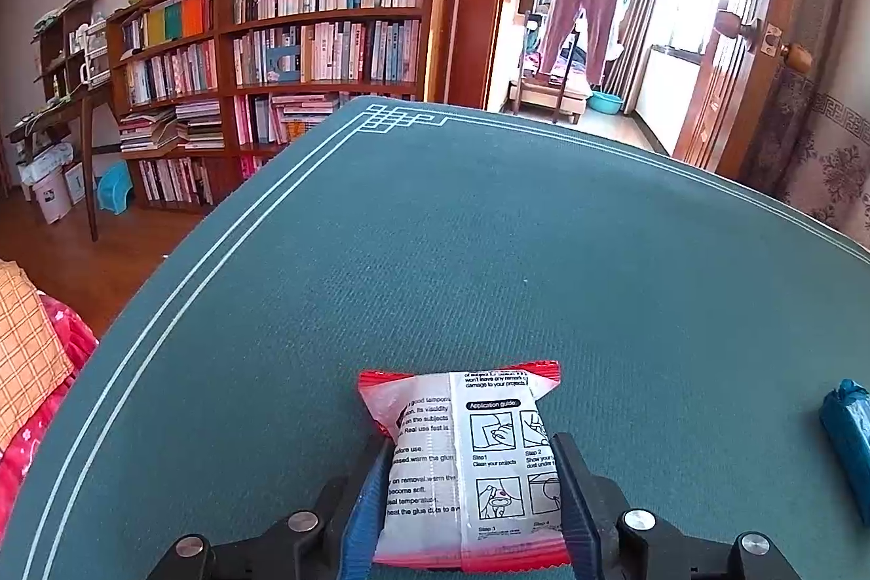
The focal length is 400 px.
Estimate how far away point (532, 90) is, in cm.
270.9
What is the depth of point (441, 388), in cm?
11.2
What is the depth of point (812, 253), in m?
0.288
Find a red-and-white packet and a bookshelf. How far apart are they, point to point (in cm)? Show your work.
Red-and-white packet: pixel (473, 485), depth ≈ 9.7 cm
Bookshelf: pixel (226, 166), depth ≈ 130.7 cm
Gap across the image ≈ 124.8 cm
Depth gap = 130.7 − 9.7 = 121.0 cm
Distance = √(gap across the image² + depth gap²) = √(124.8² + 121.0²) = 173.8 cm
